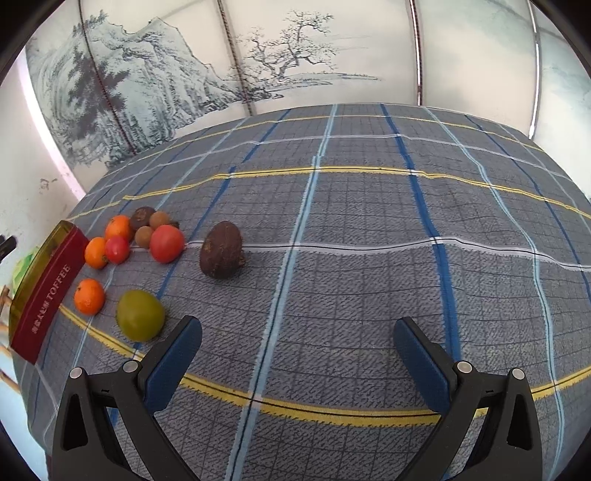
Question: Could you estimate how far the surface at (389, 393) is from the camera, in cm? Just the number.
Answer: 9.3

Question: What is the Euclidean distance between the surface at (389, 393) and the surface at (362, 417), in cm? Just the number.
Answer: 1.8

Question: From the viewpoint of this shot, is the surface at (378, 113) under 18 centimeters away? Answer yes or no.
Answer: no

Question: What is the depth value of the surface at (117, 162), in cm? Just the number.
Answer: 67.0

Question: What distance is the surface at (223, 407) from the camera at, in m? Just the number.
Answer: 0.101

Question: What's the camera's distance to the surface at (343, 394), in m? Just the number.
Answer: 0.098

